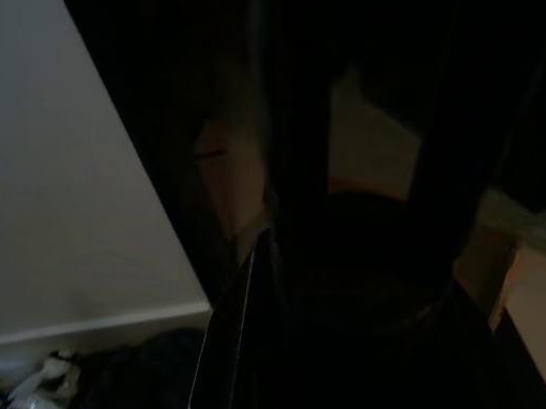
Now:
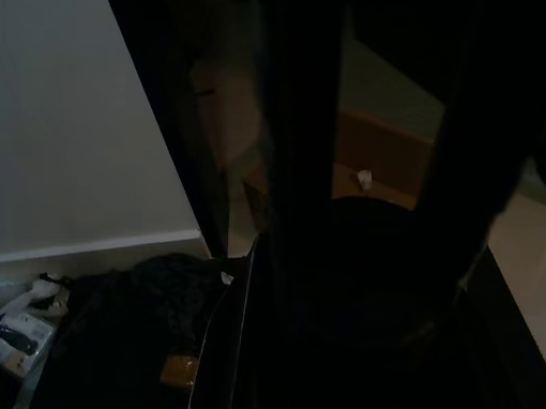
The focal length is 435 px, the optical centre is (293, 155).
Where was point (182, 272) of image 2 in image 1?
[190, 348]
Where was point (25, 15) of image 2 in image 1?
[32, 113]
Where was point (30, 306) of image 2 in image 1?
[40, 388]
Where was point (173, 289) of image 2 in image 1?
[181, 368]
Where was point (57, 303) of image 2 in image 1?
[67, 383]
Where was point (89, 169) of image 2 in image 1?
[97, 249]
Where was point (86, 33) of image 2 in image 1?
[89, 126]
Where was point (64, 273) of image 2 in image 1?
[76, 350]
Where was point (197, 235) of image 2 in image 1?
[206, 307]
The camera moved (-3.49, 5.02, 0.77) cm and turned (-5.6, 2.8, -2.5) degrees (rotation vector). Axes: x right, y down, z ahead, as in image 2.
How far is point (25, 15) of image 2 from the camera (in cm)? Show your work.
In image 1: (32, 113)
Lens distortion: small
Without the rotation = (32, 113) rotated by (5.6, -2.8, 2.5) degrees = (1, 55)
Parallax in y = 55 − 15 = 40 px
Pixels from centre = 55 − 155 = -100 px
Depth = (focal length × move down − pixels from centre × move ahead) ÷ parallax = (435 × 5.02 − (-100) × 0.77) ÷ 40 = (2183.7 − (-77)) ÷ 40 = 2260.7 ÷ 40 = 56.5 cm
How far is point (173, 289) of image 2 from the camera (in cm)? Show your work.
In image 1: (181, 368)
Lens distortion: small
Without the rotation = (181, 368) rotated by (5.6, -2.8, 2.5) degrees = (155, 315)
Parallax in y = 315 − 289 = 26 px
Pixels from centre = 315 − 155 = 160 px
Depth = (focal length × move down − pixels from centre × move ahead) ÷ parallax = (435 × 5.02 − 160 × 0.77) ÷ 26 = (2183.7 − 123.2) ÷ 26 = 2060.5 ÷ 26 = 79.2 cm
